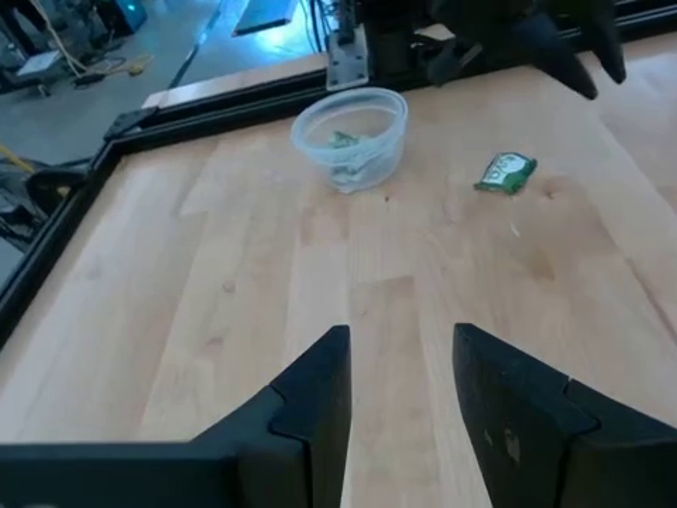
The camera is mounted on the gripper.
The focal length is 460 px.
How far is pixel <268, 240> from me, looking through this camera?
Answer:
~0.397m.
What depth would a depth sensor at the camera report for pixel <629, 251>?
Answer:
~0.292m.
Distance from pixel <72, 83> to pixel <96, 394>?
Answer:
~4.225m.
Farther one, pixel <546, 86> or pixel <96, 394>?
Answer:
Pixel <546, 86>.
